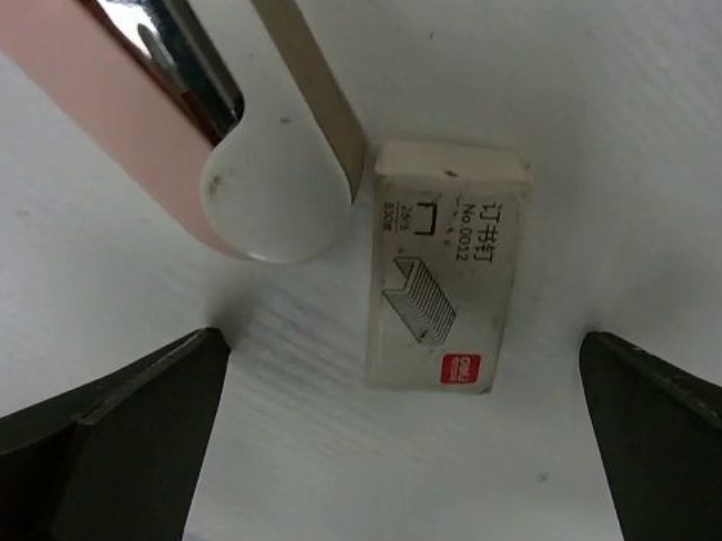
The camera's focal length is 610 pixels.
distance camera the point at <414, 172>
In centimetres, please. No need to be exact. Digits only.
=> 11
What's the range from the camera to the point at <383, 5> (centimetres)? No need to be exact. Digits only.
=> 11
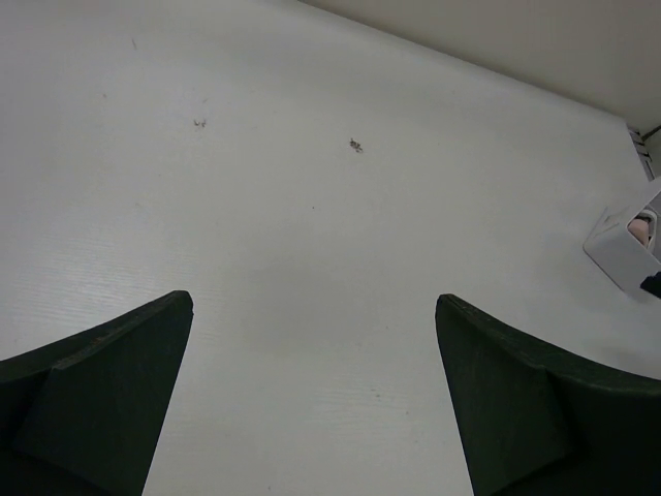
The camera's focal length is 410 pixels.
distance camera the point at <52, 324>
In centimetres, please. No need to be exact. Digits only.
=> 33
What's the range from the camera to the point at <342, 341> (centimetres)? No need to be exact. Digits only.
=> 41
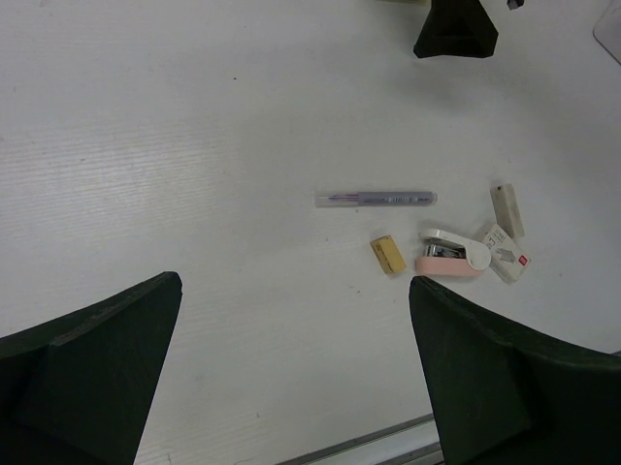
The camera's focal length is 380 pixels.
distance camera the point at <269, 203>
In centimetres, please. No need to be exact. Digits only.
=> 32
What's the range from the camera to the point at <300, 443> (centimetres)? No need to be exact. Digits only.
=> 31
